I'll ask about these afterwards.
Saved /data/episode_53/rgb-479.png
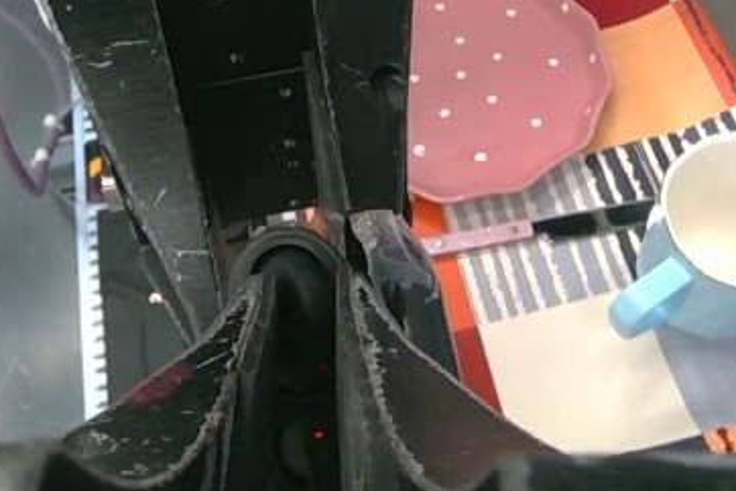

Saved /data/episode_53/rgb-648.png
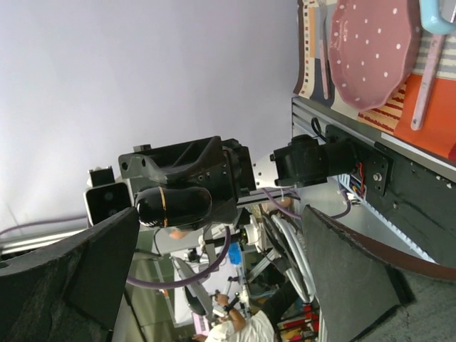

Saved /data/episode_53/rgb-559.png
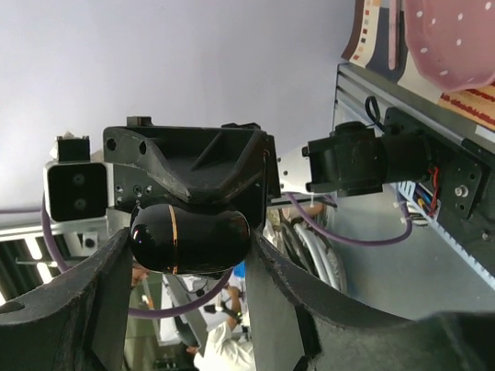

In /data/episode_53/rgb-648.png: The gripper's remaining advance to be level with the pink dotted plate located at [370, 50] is 0.32 m.
